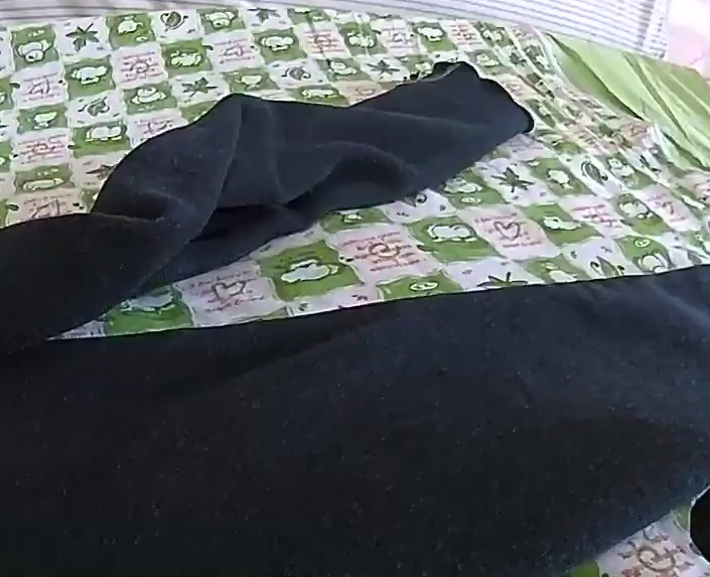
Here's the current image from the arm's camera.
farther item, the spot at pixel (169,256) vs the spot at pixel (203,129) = the spot at pixel (203,129)
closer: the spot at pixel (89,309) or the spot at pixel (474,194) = the spot at pixel (89,309)
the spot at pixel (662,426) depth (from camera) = 21.6 cm
